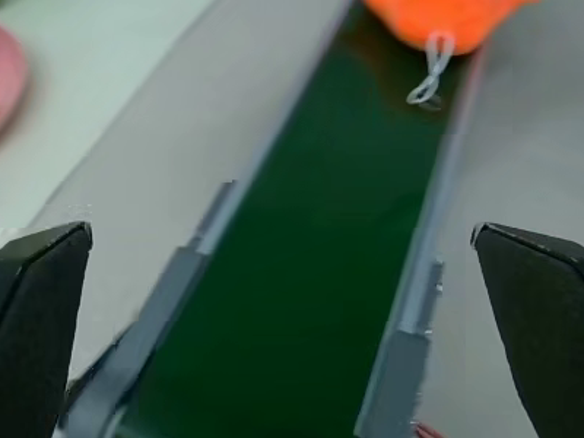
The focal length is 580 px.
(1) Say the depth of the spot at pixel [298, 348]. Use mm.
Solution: 224
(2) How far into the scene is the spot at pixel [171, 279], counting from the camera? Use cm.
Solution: 23.8
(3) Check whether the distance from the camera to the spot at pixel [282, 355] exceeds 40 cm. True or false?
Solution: false
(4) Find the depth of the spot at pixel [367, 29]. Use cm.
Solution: 35.4
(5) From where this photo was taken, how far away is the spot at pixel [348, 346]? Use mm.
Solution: 225
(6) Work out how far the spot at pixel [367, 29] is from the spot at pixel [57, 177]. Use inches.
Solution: 8.4
